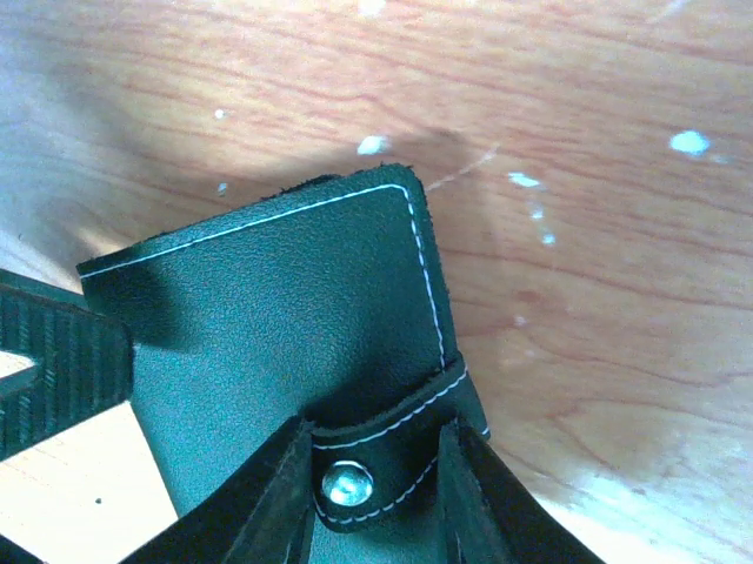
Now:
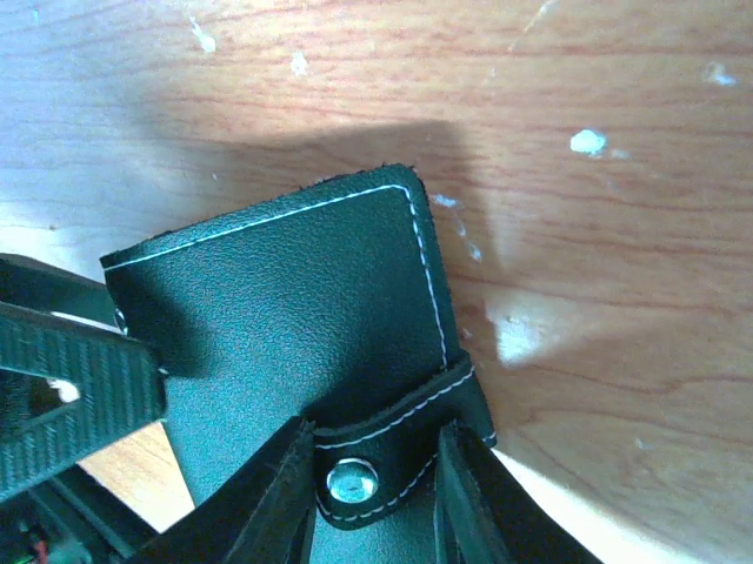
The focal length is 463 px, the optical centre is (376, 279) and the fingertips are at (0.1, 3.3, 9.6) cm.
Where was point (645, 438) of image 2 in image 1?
[684, 430]
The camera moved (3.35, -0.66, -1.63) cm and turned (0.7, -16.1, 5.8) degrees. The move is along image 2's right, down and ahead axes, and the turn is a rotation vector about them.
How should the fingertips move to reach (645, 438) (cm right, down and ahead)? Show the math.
Match in image 1: (684, 430)
Lens distortion: small
With the camera's turn undone = (684, 430) rotated by (-0.7, 16.1, -5.8) degrees = (945, 433)
Shift in x = 945 - 645 = 300 px
Pixels from centre = 945 - 376 = 569 px
Depth = (focal length × move right - pixels from centre × move ahead) / shift = (463 × 3.35 - 569 × (-1.63)) / 300 = (1551.05 - (-927.47)) / 300 = 2478.52 / 300 = 8.3 cm
Right of the camera = (x - centre x) × depth / focal length = (645 - 376) × 8.3 / 463 = 4.8 cm
Down from the camera = (y - centre y) × depth / focal length = (438 - 279) × 8.3 / 463 = 2.9 cm
From the fingertips = (right, down, depth) - fingertips = (4.8, 2.9, 8.3) - (0.1, 3.3, 9.6) = (4.7, -0.4, -1.3) cm
Between the fingers? maybe
